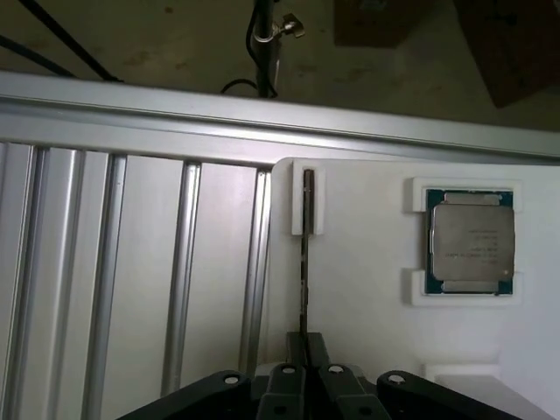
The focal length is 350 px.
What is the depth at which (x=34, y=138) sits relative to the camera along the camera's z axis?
0.590ft

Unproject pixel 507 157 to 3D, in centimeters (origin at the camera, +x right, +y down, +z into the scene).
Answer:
(13.0, -3.2, 19.4)

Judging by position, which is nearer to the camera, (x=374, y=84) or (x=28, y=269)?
(x=28, y=269)

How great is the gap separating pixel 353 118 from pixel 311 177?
57 mm

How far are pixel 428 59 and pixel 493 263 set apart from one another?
1124 millimetres

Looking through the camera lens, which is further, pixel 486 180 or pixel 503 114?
pixel 503 114

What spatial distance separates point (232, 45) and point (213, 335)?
105.3cm

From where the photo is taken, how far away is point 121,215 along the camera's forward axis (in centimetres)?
18.3

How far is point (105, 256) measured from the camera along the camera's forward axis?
18.4 cm

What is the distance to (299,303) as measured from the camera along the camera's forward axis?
0.18 metres

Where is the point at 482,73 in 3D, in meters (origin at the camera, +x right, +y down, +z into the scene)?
(0.656, -0.452, 1.099)

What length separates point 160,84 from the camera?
1036mm

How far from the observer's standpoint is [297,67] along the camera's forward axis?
1064 millimetres

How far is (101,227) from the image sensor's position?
0.601ft

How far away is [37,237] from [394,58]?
1149 mm

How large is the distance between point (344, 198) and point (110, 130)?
0.423 ft

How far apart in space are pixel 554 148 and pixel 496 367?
0.415ft

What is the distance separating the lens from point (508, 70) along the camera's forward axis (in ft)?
3.29

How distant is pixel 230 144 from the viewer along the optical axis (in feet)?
0.61

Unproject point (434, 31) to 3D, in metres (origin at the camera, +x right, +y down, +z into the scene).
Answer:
(0.502, -0.592, 1.103)
